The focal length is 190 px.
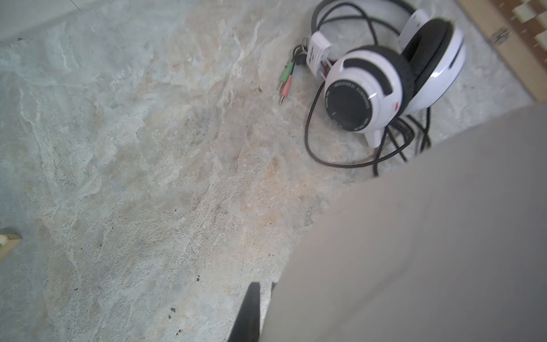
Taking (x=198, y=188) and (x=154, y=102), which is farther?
(x=154, y=102)

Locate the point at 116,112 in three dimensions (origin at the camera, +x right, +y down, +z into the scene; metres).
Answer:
(-0.234, -0.103, 0.303)

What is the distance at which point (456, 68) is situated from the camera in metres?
0.21

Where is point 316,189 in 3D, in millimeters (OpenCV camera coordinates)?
(75, 11, 278)

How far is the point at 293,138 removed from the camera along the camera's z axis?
0.29 metres

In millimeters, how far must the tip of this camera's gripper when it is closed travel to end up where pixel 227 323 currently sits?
200

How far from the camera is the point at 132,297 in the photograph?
0.25 m

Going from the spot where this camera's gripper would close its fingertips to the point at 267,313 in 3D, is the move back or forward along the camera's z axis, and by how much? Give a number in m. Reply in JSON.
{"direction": "back", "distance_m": 0.036}

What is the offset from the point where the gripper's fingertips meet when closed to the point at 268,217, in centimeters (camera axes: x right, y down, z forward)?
(0.7, -0.3, 17.7)

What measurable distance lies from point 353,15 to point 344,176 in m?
0.27

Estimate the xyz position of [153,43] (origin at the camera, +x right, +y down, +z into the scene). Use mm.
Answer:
(-189, -221, 326)

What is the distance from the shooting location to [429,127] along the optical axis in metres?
0.29

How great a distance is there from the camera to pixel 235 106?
0.993 ft

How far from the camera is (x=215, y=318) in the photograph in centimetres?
24.8

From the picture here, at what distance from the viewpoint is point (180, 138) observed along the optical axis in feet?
0.96

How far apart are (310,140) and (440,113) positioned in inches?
8.25

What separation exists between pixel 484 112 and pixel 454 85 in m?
0.06

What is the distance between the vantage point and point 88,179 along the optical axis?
283 millimetres

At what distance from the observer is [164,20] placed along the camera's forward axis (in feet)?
1.10

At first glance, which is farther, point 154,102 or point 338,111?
point 154,102

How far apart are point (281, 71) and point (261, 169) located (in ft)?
0.52

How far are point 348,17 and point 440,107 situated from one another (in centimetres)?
20.5

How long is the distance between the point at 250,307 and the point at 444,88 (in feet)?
0.97

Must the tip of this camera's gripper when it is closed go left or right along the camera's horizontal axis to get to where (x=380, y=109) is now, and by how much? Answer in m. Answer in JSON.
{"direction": "right", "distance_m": 0.133}
